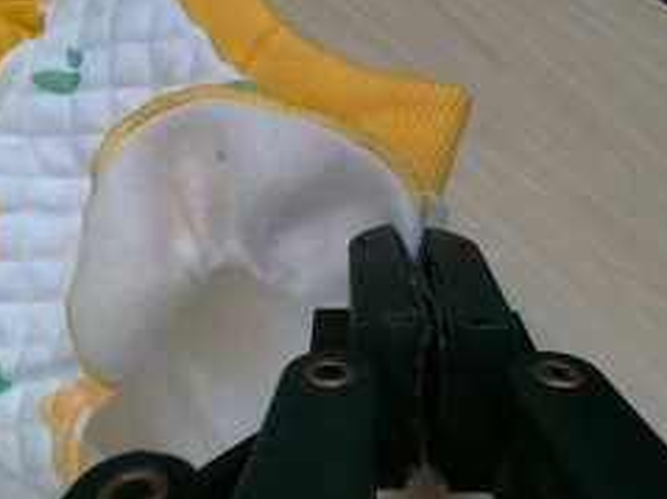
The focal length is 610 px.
how far the surface at (431, 341) from the surface at (380, 374)
[cm] Format: JSON
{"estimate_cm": 0.9}

Please compute the straight-line distance between the surface at (57, 425) and the surface at (6, 85). [cm] Format: JSON
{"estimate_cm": 9.1}

Calculate the distance from the surface at (107, 43) to the surface at (238, 65). [cm] Format: JSON
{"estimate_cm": 3.8}

